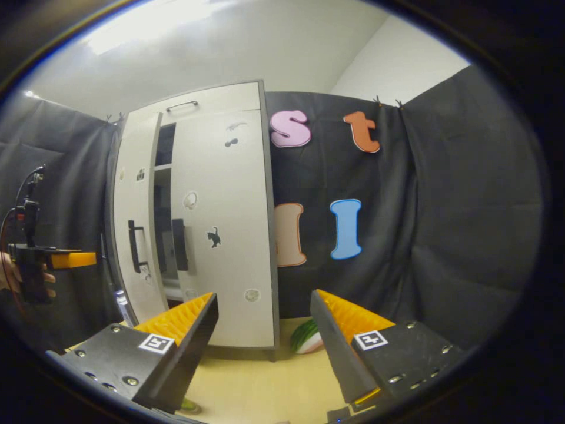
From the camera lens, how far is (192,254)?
431mm

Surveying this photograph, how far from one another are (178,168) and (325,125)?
0.73 m

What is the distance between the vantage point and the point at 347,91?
5.244 feet

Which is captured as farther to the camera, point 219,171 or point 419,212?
point 419,212

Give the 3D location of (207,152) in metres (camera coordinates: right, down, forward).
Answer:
(-0.194, -0.179, 0.447)

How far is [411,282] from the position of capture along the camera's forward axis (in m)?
0.83

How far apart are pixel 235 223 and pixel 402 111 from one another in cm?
118.2

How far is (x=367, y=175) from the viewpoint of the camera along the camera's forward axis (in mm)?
844

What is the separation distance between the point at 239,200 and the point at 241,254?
14.9 centimetres

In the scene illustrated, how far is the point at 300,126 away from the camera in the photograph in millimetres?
829

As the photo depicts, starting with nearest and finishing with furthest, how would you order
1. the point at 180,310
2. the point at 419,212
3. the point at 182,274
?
the point at 180,310 → the point at 182,274 → the point at 419,212

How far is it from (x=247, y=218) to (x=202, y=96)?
480 mm

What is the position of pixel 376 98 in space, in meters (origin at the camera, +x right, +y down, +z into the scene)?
(0.610, -0.794, 0.856)

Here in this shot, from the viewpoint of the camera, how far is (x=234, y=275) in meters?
0.44

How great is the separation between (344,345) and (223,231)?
41.1 cm

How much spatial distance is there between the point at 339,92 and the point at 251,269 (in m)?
2.36

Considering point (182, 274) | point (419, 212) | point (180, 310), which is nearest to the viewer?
point (180, 310)

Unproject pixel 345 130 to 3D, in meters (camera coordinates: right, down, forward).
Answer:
(0.327, -0.465, 0.838)

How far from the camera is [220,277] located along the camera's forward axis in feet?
1.42

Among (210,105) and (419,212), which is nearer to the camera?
(210,105)

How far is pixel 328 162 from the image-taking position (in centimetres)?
83.5

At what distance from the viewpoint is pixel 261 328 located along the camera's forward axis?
0.43 m

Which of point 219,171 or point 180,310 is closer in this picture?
point 180,310
